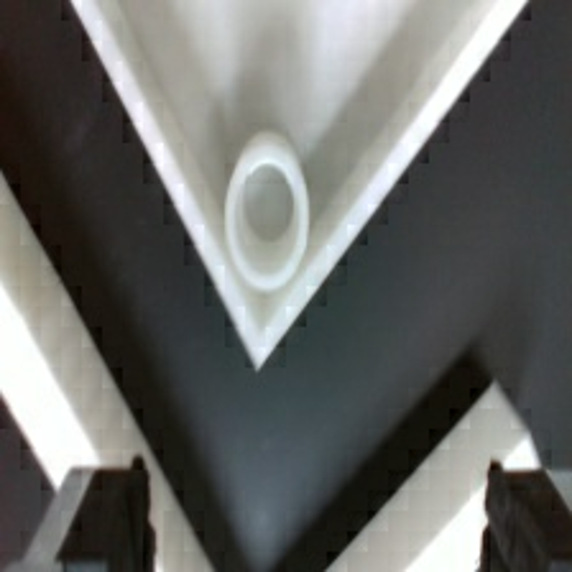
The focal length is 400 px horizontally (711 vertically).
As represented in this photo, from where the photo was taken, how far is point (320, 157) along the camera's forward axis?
183mm

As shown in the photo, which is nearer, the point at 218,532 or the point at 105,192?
the point at 105,192

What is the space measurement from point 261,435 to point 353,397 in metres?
0.05

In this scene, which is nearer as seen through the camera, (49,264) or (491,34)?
(491,34)

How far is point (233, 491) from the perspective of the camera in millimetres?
210

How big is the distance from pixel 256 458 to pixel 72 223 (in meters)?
0.11

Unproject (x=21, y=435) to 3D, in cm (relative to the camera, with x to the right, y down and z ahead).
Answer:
(-13.4, 4.3, 20.1)

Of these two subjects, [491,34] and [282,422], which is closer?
[491,34]

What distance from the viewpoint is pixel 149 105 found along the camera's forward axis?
0.15 m

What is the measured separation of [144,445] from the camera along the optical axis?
7.72 inches

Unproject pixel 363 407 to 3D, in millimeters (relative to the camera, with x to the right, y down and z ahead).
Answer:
(37, 36, 204)

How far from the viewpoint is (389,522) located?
0.21m

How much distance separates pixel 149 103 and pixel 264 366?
0.09 meters

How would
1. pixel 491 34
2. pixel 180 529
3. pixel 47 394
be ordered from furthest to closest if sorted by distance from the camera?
pixel 180 529 → pixel 47 394 → pixel 491 34

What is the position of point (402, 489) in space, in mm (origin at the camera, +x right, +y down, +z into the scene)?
(58, 61, 211)

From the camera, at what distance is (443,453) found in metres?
0.20

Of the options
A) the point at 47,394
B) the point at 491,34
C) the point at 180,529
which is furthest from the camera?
the point at 180,529

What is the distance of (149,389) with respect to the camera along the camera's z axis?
199 mm

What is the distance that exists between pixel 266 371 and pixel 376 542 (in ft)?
0.25

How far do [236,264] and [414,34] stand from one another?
95 millimetres

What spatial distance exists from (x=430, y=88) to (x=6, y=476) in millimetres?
227

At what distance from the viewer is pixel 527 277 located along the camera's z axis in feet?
0.65

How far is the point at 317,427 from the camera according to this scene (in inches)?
8.07
